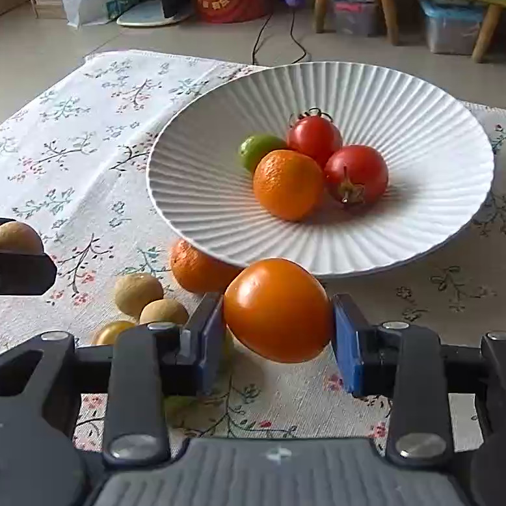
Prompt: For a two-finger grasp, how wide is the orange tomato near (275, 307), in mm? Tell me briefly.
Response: My estimate is 32 mm.

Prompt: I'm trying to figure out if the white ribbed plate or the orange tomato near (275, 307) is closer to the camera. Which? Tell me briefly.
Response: The orange tomato is nearer.

